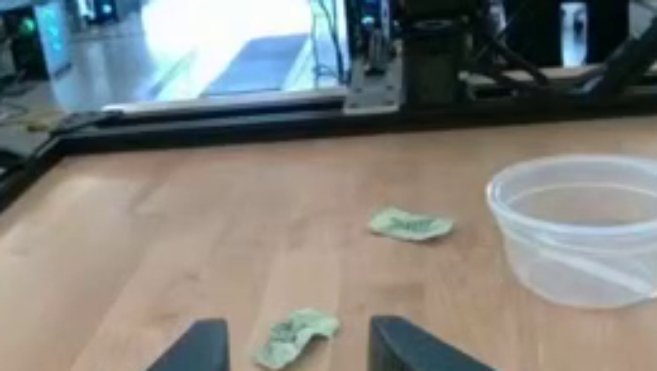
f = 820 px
depth at the surface at (243, 127) ... 77.6 cm
depth to the surface at (11, 334) ... 47.3 cm
front-most of the surface at (408, 119), the surface at (476, 306) ... the surface at (476, 306)
